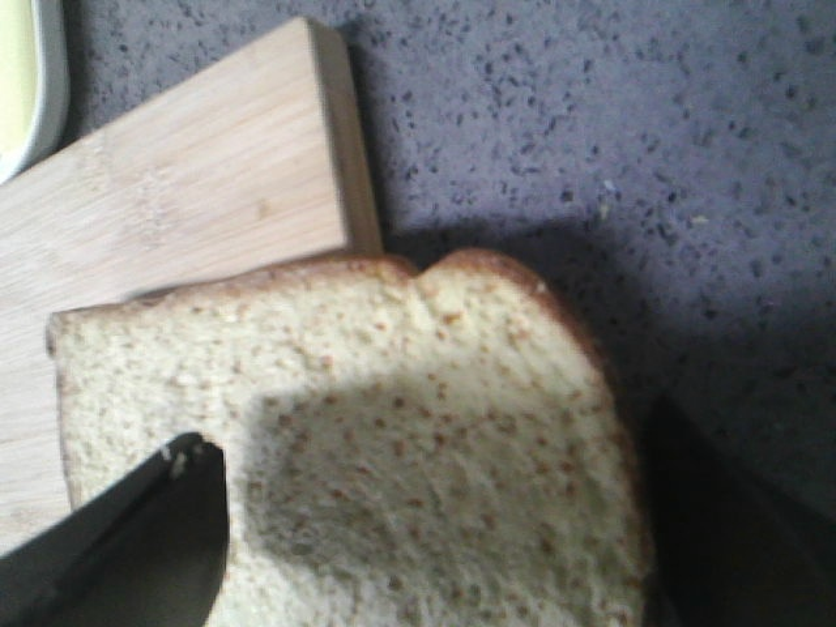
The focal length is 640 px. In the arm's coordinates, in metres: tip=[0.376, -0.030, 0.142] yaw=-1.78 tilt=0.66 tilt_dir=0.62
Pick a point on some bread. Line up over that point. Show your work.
Bread: at (393, 446)
Going straight down, the gripper lands at: (430, 475)
Error right in the image ≈ -0.007 m
Error up in the image ≈ 0.005 m
Image right, in the arm's axes = (cos(yaw), sin(yaw)) = (cos(-1.78), sin(-1.78)) = (-0.208, -0.978)
Image up, in the arm's axes = (-sin(yaw), cos(yaw)) = (0.978, -0.208)
Move = error right · image right + error up · image up = -0.007 · (-0.208, -0.978) + 0.005 · (0.978, -0.208) = (0.006, 0.006) m
Target = tip + move = (0.376, -0.030) + (0.006, 0.006) = (0.382, -0.024) m
Length of the move = √(0.006² + 0.006²) = 0.008 m
Already lined up (within 0.02 m)? 0.008 < 0.02, so yes
